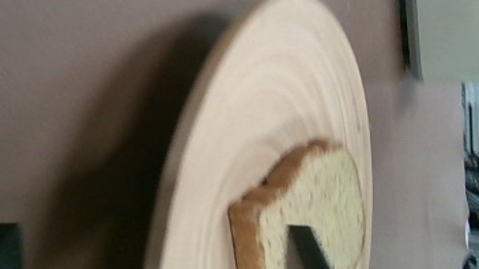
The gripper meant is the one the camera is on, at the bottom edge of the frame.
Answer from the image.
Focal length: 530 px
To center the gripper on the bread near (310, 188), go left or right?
I'd say right.
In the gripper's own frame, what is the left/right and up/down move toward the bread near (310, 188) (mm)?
You'd move 92 millimeters right and 35 millimeters down.
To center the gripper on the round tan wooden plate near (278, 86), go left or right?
I'd say right.
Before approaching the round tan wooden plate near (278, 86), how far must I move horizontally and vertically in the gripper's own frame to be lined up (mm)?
Move 67 millimeters right and 34 millimeters up.
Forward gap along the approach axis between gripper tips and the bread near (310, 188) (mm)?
180 millimeters more.
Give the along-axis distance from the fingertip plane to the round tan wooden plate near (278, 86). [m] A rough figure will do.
0.17 meters from the fingertips.
